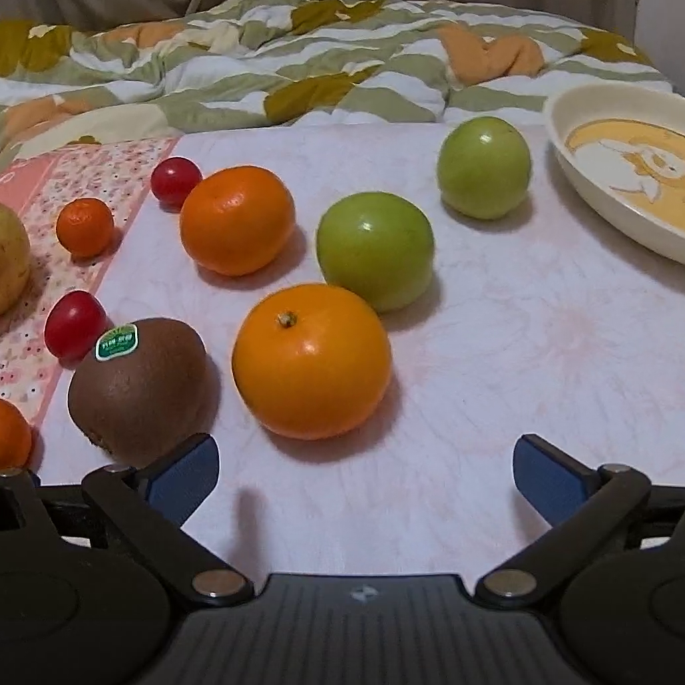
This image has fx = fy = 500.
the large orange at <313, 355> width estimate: 5.5 centimeters
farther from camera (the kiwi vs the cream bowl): The cream bowl
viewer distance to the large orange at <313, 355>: 16.2 centimeters
